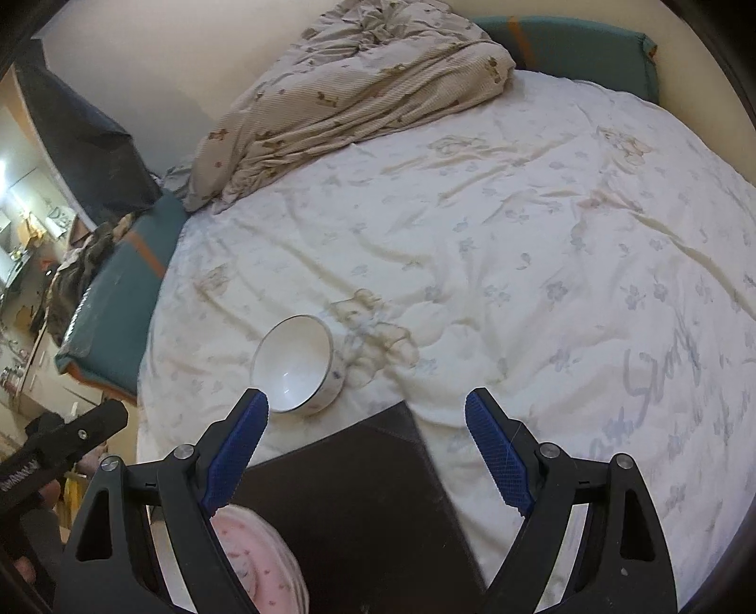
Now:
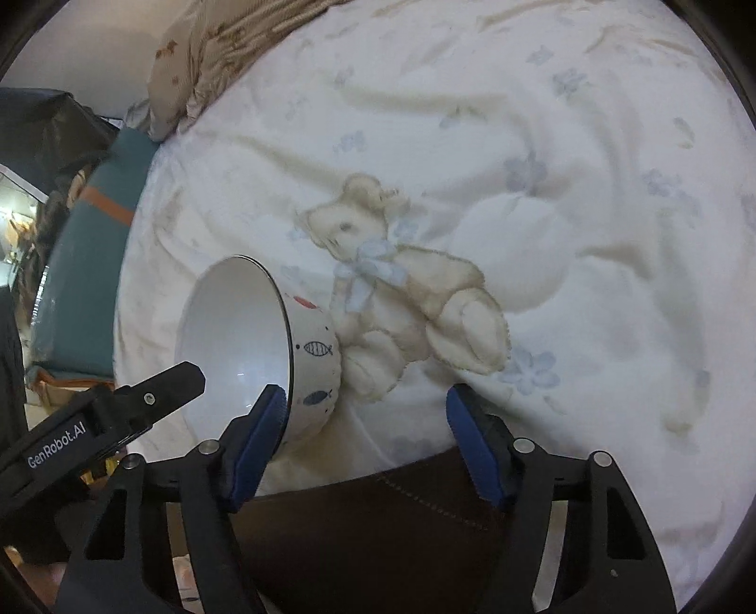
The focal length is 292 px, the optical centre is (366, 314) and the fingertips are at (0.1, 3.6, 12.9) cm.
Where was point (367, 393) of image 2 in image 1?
[356, 385]
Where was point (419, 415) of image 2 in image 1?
[381, 391]
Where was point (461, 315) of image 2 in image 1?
[400, 347]
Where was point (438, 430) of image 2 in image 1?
[390, 396]
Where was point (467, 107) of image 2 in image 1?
[415, 261]
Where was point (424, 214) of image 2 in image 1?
[390, 309]
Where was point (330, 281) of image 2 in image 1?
[343, 337]
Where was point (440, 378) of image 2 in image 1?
[389, 375]
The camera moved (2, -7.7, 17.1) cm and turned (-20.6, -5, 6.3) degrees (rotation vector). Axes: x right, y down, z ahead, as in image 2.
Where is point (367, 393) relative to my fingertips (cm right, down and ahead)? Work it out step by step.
In image 1: (356, 385)
Lens distortion: small
With the camera's turn undone = (356, 385) rotated by (20.6, 5, -6.3) degrees = (384, 278)
Disparity in y = 278 - 393 = -115 px
Pixels from centre = 278 - 314 = -36 px
Depth = (focal length × move down - pixels from centre × move ahead) / disparity = (292 × (-7.7) - (-36) × 17.1) / (-115) = (-2248.4 - (-615.6)) / (-115) = -1632.8 / (-115) = 14.2 cm
Right of the camera = (x - centre x) × depth / focal length = (367 - 366) × 14.2 / 292 = 0.0 cm
Down from the camera = (y - centre y) × depth / focal length = (393 - 314) × 14.2 / 292 = 3.8 cm
Offset = (right, down, depth) - fingertips = (0.0, 3.8, 14.2) - (0.1, 3.6, 12.9) = (-0.1, 0.2, 1.3) cm
Would closing now pinch that exact spot? maybe
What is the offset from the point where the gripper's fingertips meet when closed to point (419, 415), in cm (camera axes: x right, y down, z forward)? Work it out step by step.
In image 1: (381, 391)
Lens distortion: small
With the camera's turn undone = (381, 391) rotated by (20.6, 5, -6.3) degrees = (409, 281)
Disparity in y = 281 - 415 = -134 px
Pixels from centre = 281 - 314 = -33 px
Depth = (focal length × move down - pixels from centre × move ahead) / disparity = (292 × (-7.7) - (-33) × 17.1) / (-134) = (-2248.4 - (-564.3)) / (-134) = -1684.1 / (-134) = 12.6 cm
Right of the camera ≈ 2.4 cm
Down from the camera ≈ 4.6 cm
Offset = (right, down, depth) - fingertips = (2.4, 4.6, 12.6) - (0.1, 3.6, 12.9) = (2.3, 1.0, -0.3) cm
Would closing now pinch that exact spot? maybe
